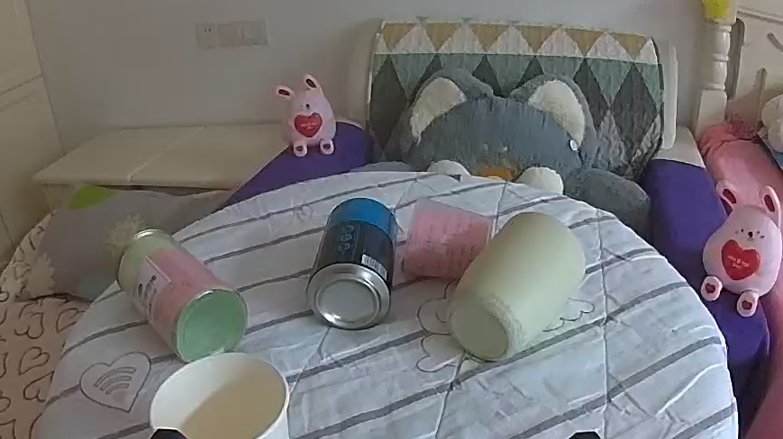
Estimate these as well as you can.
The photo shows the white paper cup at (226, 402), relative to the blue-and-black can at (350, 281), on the left.
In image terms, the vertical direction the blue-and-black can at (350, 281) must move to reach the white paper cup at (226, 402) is down.
